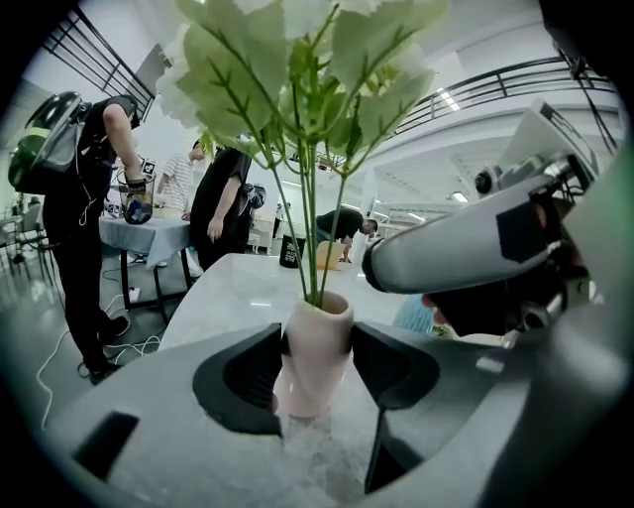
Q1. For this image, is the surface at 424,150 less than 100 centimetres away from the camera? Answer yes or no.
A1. no

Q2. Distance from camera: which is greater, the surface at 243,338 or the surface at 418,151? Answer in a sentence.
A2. Comparing the surface at 243,338 with the surface at 418,151, the object at greater depth is the surface at 418,151.

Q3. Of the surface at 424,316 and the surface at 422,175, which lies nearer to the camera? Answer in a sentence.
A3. Weighing the surface at 424,316 against the surface at 422,175 for camera distance, the nearer is the surface at 424,316.

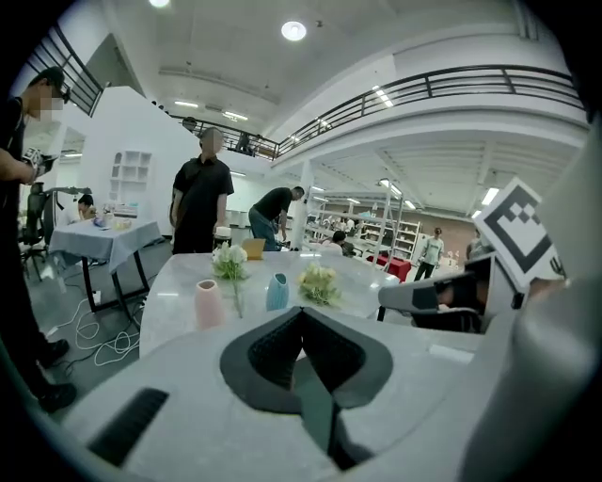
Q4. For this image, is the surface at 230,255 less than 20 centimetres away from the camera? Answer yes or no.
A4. no

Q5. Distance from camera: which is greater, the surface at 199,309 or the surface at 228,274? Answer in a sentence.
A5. Comparing the surface at 199,309 with the surface at 228,274, the object at greater depth is the surface at 228,274.

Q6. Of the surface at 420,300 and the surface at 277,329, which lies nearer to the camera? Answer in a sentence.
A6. Weighing the surface at 420,300 against the surface at 277,329 for camera distance, the nearer is the surface at 277,329.

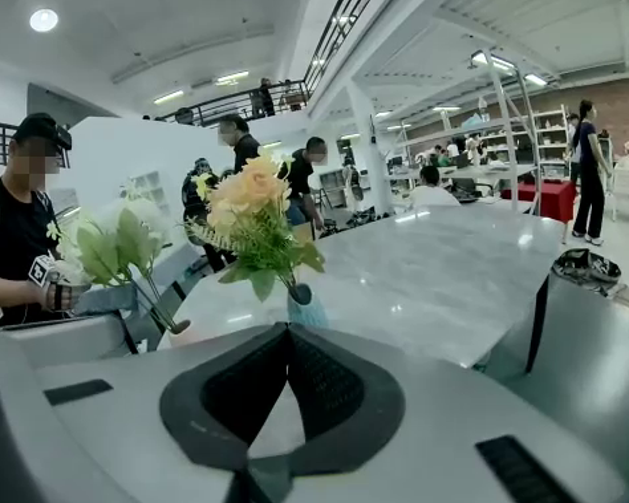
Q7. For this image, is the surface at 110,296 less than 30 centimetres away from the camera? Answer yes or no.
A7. no

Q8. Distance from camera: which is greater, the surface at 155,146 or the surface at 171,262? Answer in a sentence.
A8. Comparing the surface at 155,146 with the surface at 171,262, the object at greater depth is the surface at 155,146.

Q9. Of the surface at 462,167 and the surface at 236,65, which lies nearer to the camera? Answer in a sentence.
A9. Weighing the surface at 462,167 against the surface at 236,65 for camera distance, the nearer is the surface at 462,167.

